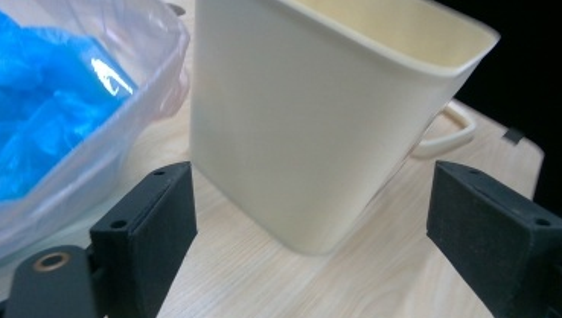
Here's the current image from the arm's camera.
pixel x=247, y=20 vs pixel x=418, y=219 closest: Pixel x=247, y=20.
camera-nearest of pixel x=250, y=2 and pixel x=204, y=305: Pixel x=250, y=2.
greater camera distance (the bin at x=322, y=117, pixel x=393, y=294): Pixel x=393, y=294.
pixel x=44, y=54 z-depth: 0.181 meters.
pixel x=468, y=95 range from camera: 0.732 meters.
d(the bin at x=322, y=117, pixel x=468, y=95): 0.708 meters.
